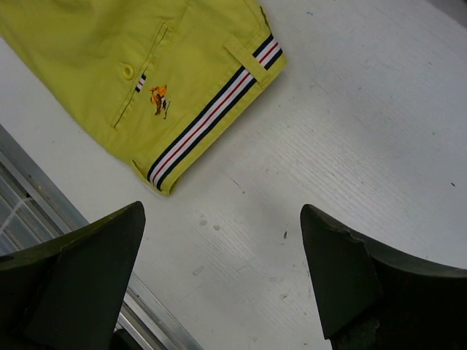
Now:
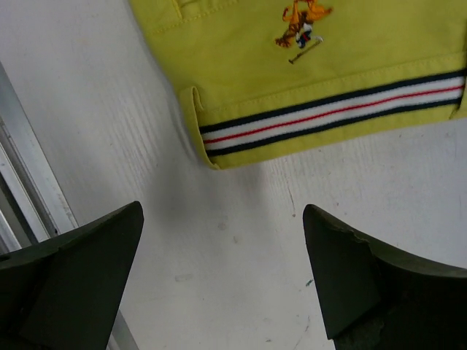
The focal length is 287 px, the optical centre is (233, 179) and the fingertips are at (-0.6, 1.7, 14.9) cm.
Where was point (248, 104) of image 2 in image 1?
[157, 150]
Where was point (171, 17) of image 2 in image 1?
[112, 135]
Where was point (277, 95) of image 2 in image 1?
[168, 136]
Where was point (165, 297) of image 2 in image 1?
[193, 290]
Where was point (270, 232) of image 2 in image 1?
[235, 212]
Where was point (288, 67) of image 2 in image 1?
[165, 121]
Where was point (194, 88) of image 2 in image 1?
[133, 159]
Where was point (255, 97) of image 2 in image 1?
[158, 144]
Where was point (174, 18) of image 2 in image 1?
[114, 134]
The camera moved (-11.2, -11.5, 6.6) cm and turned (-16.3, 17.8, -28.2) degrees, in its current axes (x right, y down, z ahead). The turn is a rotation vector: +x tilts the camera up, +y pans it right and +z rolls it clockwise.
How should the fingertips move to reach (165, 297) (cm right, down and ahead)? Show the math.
Match in image 1: (193, 290)
Lens distortion: small
Corrected for the turn = (193, 290) rotated by (16.3, -17.8, 28.2) degrees = (70, 157)
Parallax in y = 157 - 297 = -140 px
Pixels from centre = 157 - 179 = -22 px
Depth = (focal length × move down - pixels from centre × move ahead) / parallax = (287 × (-11.5) - (-22) × 6.6) / (-140) = (-3300.5 - (-145.2)) / (-140) = -3155.3 / (-140) = 22.5 cm
Right of the camera = (x - centre x) × depth / focal length = (165 - 233) × 22.5 / 287 = -5.3 cm
Down from the camera = (y - centre y) × depth / focal length = (297 - 179) × 22.5 / 287 = 9.3 cm
Offset = (right, down, depth) - fingertips = (-5.3, 9.3, 22.5) - (-0.6, 1.7, 14.9) = (-4.7, 7.6, 7.6) cm
Is that point where the fingertips would close? no
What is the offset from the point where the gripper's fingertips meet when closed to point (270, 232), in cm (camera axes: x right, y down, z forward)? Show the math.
Match in image 1: (235, 212)
Lens distortion: small
Corrected for the turn = (235, 212) rotated by (16.3, -17.8, 28.2) degrees = (149, 106)
Parallax in y = 106 - 232 = -126 px
Pixels from centre = 106 - 179 = -73 px
Depth = (focal length × move down - pixels from centre × move ahead) / parallax = (287 × (-11.5) - (-73) × 6.6) / (-126) = (-3300.5 - (-481.8)) / (-126) = -2818.7 / (-126) = 22.4 cm
Right of the camera = (x - centre x) × depth / focal length = (270 - 233) × 22.4 / 287 = 2.9 cm
Down from the camera = (y - centre y) × depth / focal length = (232 - 179) × 22.4 / 287 = 4.1 cm
Offset = (right, down, depth) - fingertips = (2.9, 4.1, 22.4) - (-0.6, 1.7, 14.9) = (3.5, 2.4, 7.5) cm
Is that point where the fingertips would close? no
